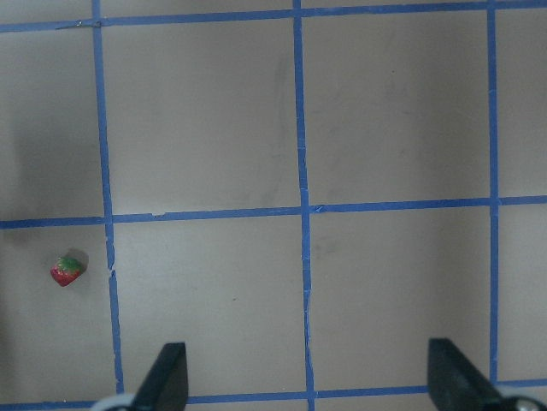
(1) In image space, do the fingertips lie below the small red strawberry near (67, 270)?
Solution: Yes.
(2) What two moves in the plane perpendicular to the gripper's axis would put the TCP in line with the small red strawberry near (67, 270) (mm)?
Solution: It's 260 mm left and 49 mm down.
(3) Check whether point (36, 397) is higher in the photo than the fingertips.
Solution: No.
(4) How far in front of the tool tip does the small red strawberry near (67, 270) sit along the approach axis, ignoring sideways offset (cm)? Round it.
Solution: Roughly 30 cm ahead of the tips.
